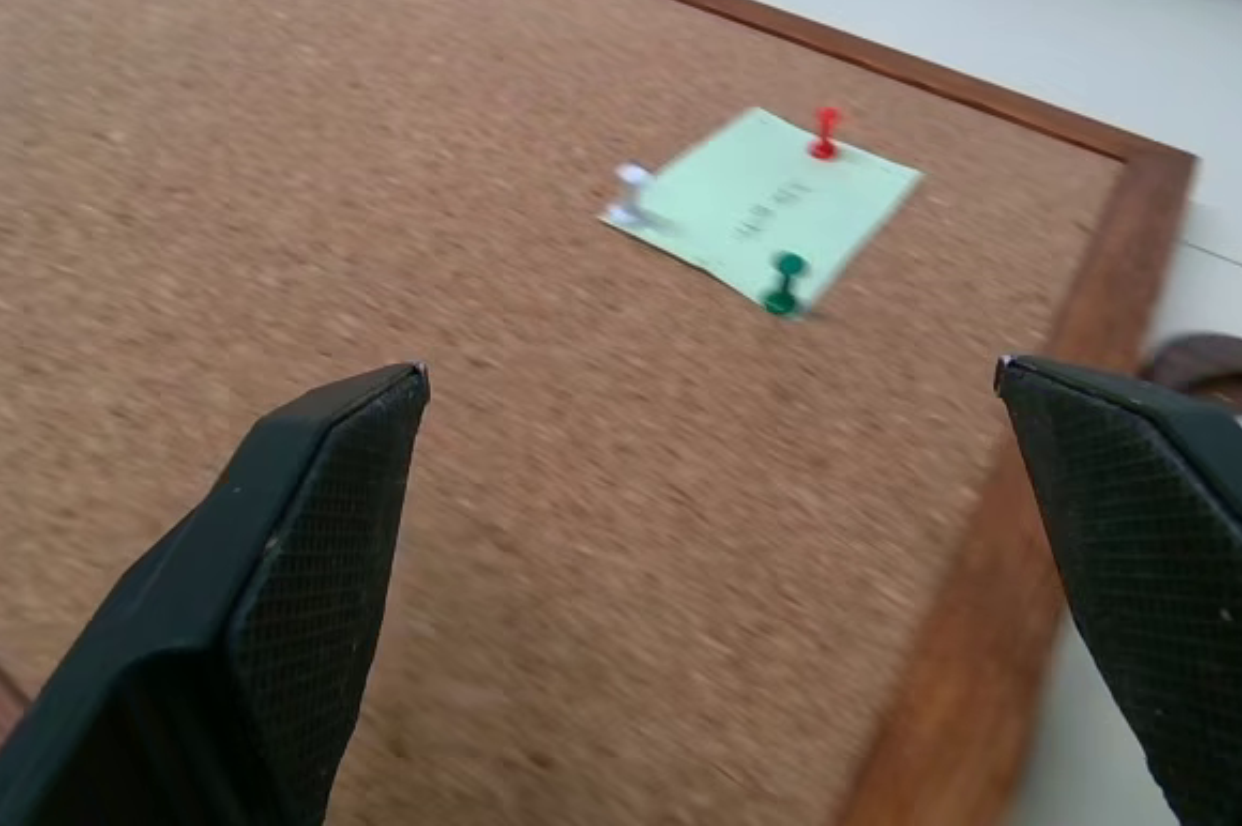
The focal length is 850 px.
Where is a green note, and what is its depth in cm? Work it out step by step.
Location: (741, 200)
Edge pixels: (682, 154), (858, 248)
Apparent size = √((858 − 682)² + (248 − 154)²) = 200 px
Real size ≈ 5.1 cm
Depth = focal length × real size ÷ apparent size = 850 × 5.1 ÷ 200 = 21.7 cm
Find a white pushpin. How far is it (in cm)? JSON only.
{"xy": [632, 174], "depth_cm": 20.5}
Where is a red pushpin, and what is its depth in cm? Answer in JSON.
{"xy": [823, 150], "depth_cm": 22.5}
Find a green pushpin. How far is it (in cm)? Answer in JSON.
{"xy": [780, 300], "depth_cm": 17.3}
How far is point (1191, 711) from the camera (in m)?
0.068
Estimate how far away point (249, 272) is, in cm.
16.3
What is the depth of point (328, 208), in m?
0.181
